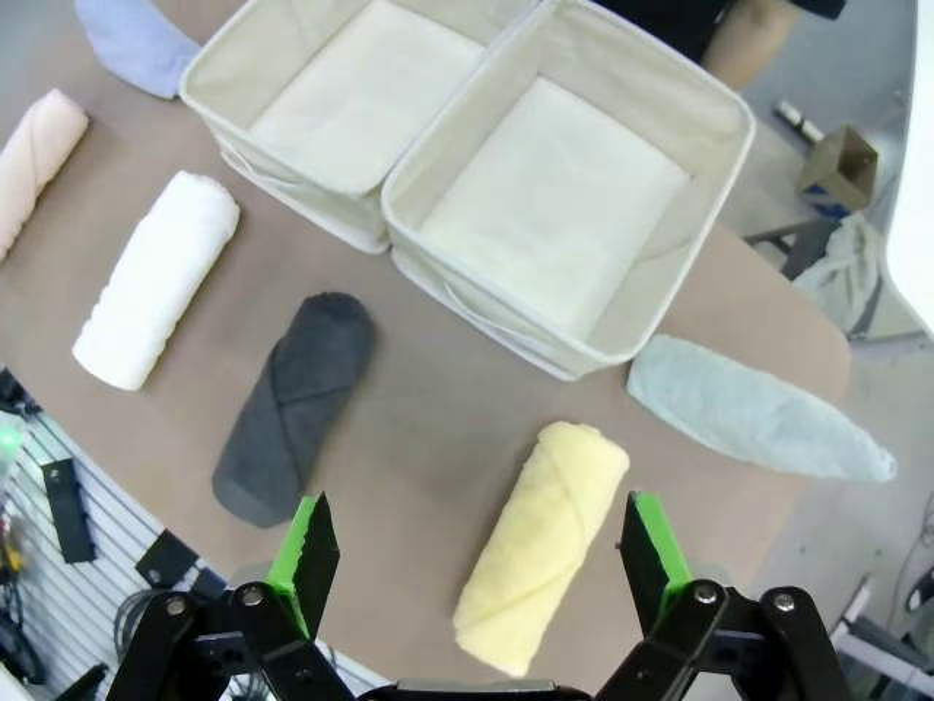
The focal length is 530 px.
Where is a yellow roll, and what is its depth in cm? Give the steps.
Location: (542, 542)
Edges: (495, 524), (579, 566)
Size in the image = √((579 − 495)² + (566 − 524)²) = 94 px
Physical size ≈ 8.1 cm
Depth = focal length × physical size ÷ size in the image = 530 × 8.1 ÷ 94 = 45.7 cm
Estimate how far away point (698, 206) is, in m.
0.423
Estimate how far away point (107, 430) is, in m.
0.469
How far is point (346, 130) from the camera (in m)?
0.502
